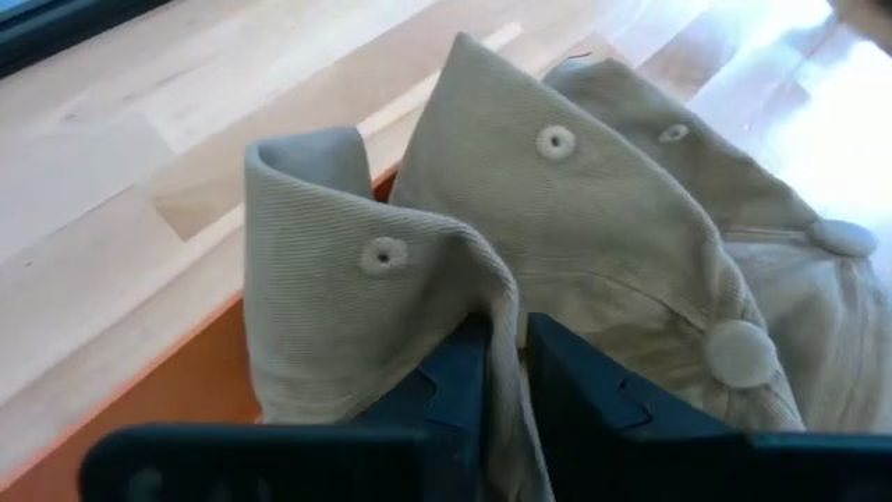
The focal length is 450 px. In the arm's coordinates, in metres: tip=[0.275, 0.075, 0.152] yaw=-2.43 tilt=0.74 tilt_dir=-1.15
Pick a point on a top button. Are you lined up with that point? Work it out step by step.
Top button: pixel (843, 237)
Spot straight below the gripper: (491, 334)
Gap right in the image ≈ 0.110 m
Gap up in the image ≈ 0.031 m
Image right, in the arm's axes = (cos(yaw), sin(yaw)) = (cos(-2.43), sin(-2.43)) = (-0.757, -0.653)
Image up, in the arm's axes = (-sin(yaw), cos(yaw)) = (0.653, -0.757)
Move = gap right × image right + gap up × image up = 0.110 × (-0.757, -0.653) + 0.031 × (0.653, -0.757) = (-0.063, -0.095) m
Target = tip + move = (0.275, 0.075) + (-0.063, -0.095) = (0.212, -0.020) m
Length of the move = √((-0.063)² + (-0.095)²) = 0.114 m
Lined up (within 0.02 m)? 0.114 ≥ 0.02, so no
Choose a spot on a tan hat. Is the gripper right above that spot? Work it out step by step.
Tan hat: pixel (800, 253)
Spot straight below the gripper: (491, 334)
Gap right in the image ≈ 0.100 m
Gap up in the image ≈ 0.027 m
Image right, in the arm's axes = (cos(yaw), sin(yaw)) = (cos(-2.43), sin(-2.43)) = (-0.757, -0.653)
Image up, in the arm's axes = (-sin(yaw), cos(yaw)) = (0.653, -0.757)
Move = gap right × image right + gap up × image up = 0.100 × (-0.757, -0.653) + 0.027 × (0.653, -0.757) = (-0.058, -0.086) m
Target = tip + move = (0.275, 0.075) + (-0.058, -0.086) = (0.217, -0.011) m
Length of the move = √((-0.058)² + (-0.086)²) = 0.104 m
Lined up (within 0.02 m)? 0.104 ≥ 0.02, so no
